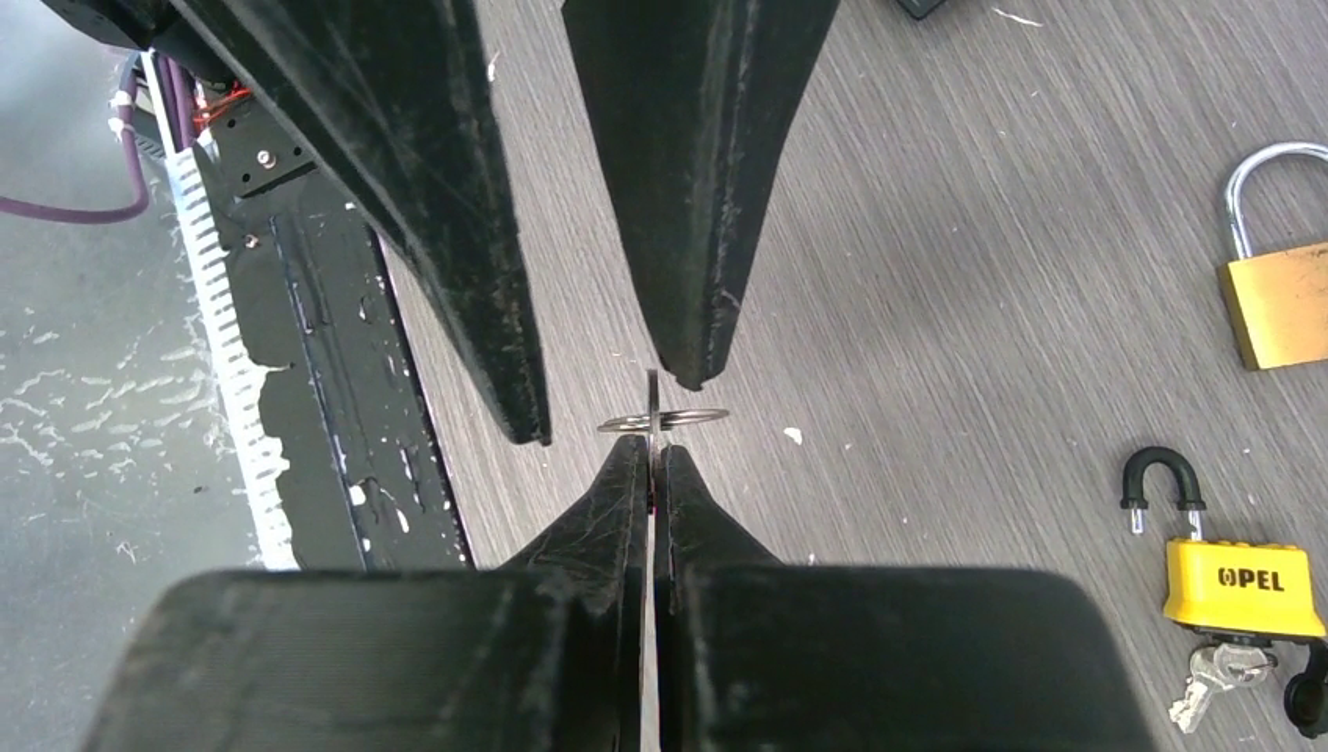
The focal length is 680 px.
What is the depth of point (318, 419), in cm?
40.7
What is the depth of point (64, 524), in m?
0.440
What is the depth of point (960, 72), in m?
0.347
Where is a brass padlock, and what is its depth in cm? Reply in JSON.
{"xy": [1275, 282], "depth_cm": 29.4}
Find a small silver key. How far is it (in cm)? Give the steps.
Pixel: (1228, 666)
Opposite edges: (1169, 709), (1254, 647)
Apparent size = sqrt((1254 - 1169)**2 + (709 - 647)**2) = 105 px
True size ~ 4.6 cm
Depth = focal length * true size / apparent size = 680 * 4.6 / 105 = 29.8 cm
